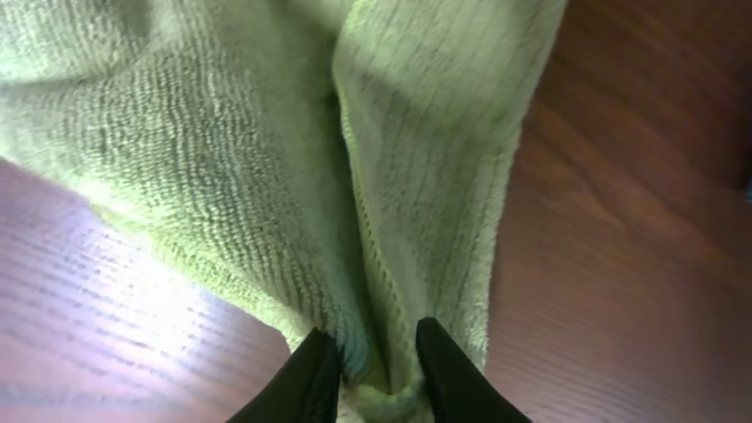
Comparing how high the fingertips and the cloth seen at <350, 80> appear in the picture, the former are lower.
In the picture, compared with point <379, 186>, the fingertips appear lower.
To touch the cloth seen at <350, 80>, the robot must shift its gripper 0.008m to the left, 0.057m up and 0.067m forward.
